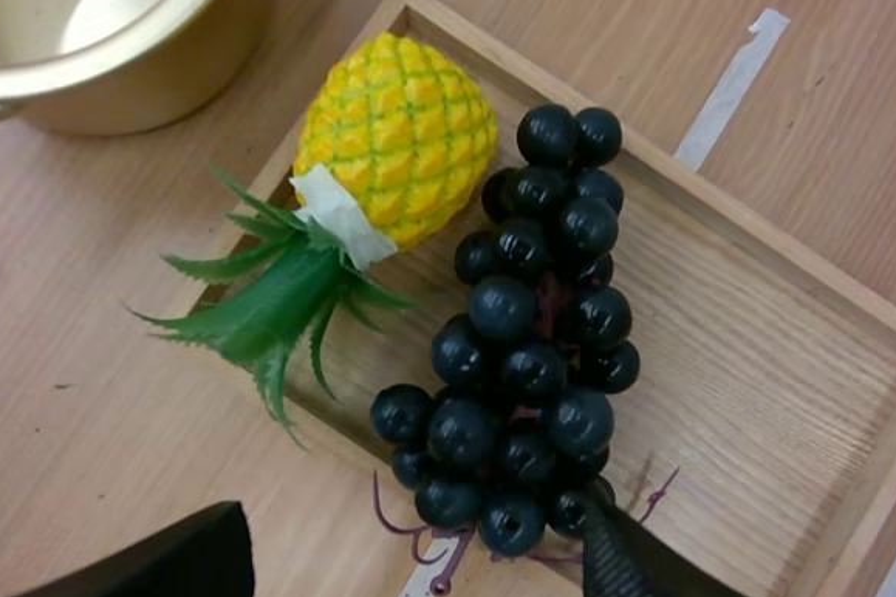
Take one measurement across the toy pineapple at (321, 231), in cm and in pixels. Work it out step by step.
Real span ≈ 11.3 cm
Edge pixels: (228, 360), (447, 60)
Span in the image = √((447 - 228)² + (360 - 60)²) = 371 px
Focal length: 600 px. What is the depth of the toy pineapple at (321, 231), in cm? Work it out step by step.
Distance from the camera = focal length · real span / span in the image = 600 · 11.3 / 371 = 18.3 cm
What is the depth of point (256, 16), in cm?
22.3
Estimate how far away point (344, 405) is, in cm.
22.7
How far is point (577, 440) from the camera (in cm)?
17.8
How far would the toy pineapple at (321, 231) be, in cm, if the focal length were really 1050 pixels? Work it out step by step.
Distance from the camera = focal length · real span / span in the image = 1050 · 11.3 / 371 = 32.0 cm
